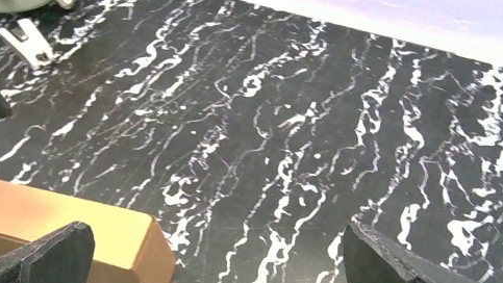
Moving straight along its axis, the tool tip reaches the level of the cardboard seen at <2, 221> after 139 millimeters.
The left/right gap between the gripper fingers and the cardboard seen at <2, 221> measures 192 millimeters to the left.
